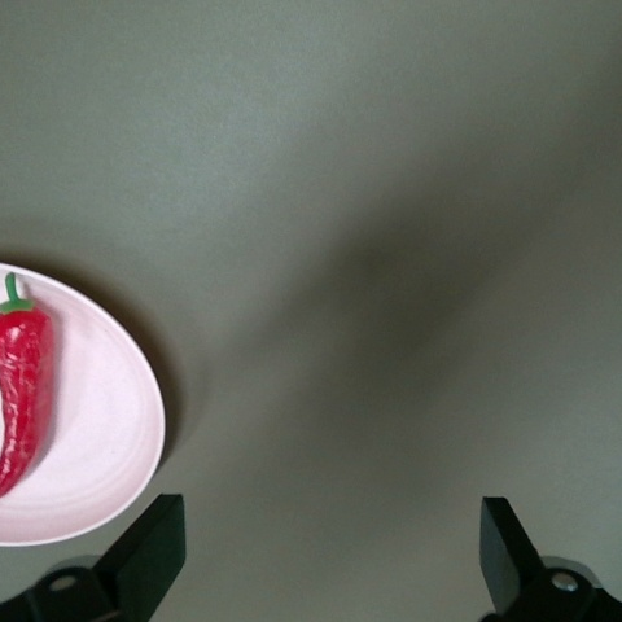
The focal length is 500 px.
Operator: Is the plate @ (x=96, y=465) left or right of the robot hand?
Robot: left
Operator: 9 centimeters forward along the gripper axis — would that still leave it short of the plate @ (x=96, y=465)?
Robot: yes
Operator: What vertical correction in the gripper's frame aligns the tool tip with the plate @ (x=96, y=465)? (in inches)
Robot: down by 2.3
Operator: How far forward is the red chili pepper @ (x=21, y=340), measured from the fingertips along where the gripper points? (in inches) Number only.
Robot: 5.1
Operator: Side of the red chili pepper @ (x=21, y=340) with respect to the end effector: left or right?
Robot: left
